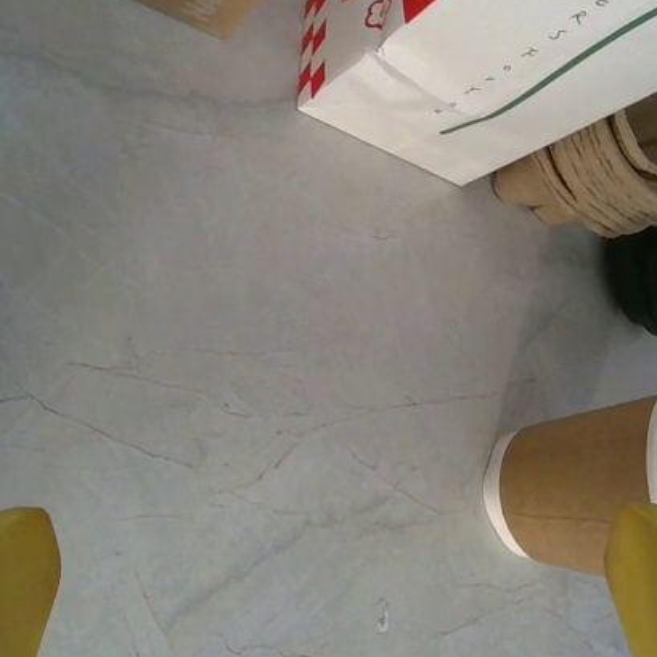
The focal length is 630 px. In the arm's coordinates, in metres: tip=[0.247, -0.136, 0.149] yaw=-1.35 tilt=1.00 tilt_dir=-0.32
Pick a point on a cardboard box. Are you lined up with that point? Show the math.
Cardboard box: pixel (471, 37)
Going straight down, the gripper lands at: (53, 536)
Gap right in the image ≈ 0.101 m
Gap up in the image ≈ 0.178 m
Image right, in the arm's axes = (cos(yaw), sin(yaw)) = (cos(-1.35), sin(-1.35)) = (0.219, -0.976)
Image up, in the arm's axes = (-sin(yaw), cos(yaw)) = (0.976, 0.219)
Move = gap right · image right + gap up · image up = 0.101 · (0.219, -0.976) + 0.178 · (0.976, 0.219) = (0.196, -0.060) m
Target = tip + move = (0.247, -0.136) + (0.196, -0.060) = (0.443, -0.196) m
Distance to move = √(0.196² + (-0.060)²) = 0.205 m
Lined up (within 0.02 m)? 0.205 ≥ 0.02, so no
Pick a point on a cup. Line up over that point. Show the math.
Cup: pixel (561, 476)
Going straight down, the gripper lands at: (53, 536)
Gap right in the image ≈ 0.194 m
Gap up in the image ≈ 0.023 m
Image right, in the arm's axes = (cos(yaw), sin(yaw)) = (cos(-1.35), sin(-1.35)) = (0.219, -0.976)
Image up, in the arm's axes = (-sin(yaw), cos(yaw)) = (0.976, 0.219)
Move = gap right · image right + gap up · image up = 0.194 · (0.219, -0.976) + 0.023 · (0.976, 0.219) = (0.065, -0.184) m
Target = tip + move = (0.247, -0.136) + (0.065, -0.184) = (0.312, -0.320) m
Distance to move = √(0.065² + (-0.184)²) = 0.195 m
Already lined up (within 0.02 m)? 0.195 ≥ 0.02, so no
